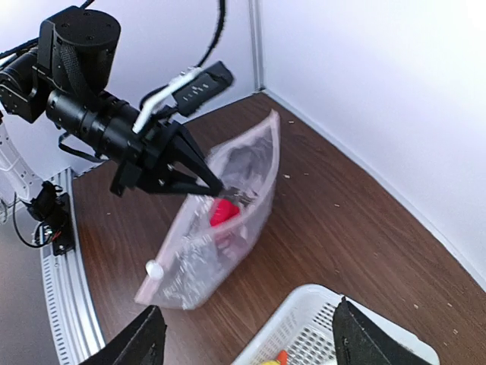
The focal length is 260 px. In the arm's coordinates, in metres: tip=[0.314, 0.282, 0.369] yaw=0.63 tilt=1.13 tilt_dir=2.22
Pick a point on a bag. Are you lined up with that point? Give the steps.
Bag: at (200, 252)
Where the gripper would land if it went straight down: (259, 353)
Offset right in the picture ≈ -0.061 m
Offset up in the picture ≈ 0.100 m
Picture right, in the arm's axes = (cos(yaw), sin(yaw)) = (cos(0.63), sin(0.63)) = (0.808, 0.589)
Picture up, in the arm's axes = (-sin(yaw), cos(yaw)) = (-0.589, 0.808)
Move = offset right · picture right + offset up · picture up = -0.061 · (0.808, 0.589) + 0.100 · (-0.589, 0.808) = (-0.108, 0.045) m
New position = tip + move = (0.314, 0.282) + (-0.108, 0.045) = (0.206, 0.327) m
Distance to move = √((-0.108)² + 0.045²) = 0.117 m
Lined up (within 0.02 m)? 0.117 ≥ 0.02, so no
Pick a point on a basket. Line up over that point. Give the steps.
Basket: at (299, 328)
Where the gripper would land if it went straight down: (259, 353)
Offset right in the picture ≈ 0.066 m
Offset up in the picture ≈ 0.042 m
Picture right, in the arm's axes = (cos(yaw), sin(yaw)) = (cos(0.63), sin(0.63)) = (0.808, 0.589)
Picture up, in the arm's axes = (-sin(yaw), cos(yaw)) = (-0.589, 0.808)
Move = offset right · picture right + offset up · picture up = 0.066 · (0.808, 0.589) + 0.042 · (-0.589, 0.808) = (0.029, 0.073) m
New position = tip + move = (0.314, 0.282) + (0.029, 0.073) = (0.343, 0.355) m
Distance to move = √(0.029² + 0.073²) = 0.079 m
Lined up before the move (within 0.02 m)? 0.079 ≥ 0.02, so no
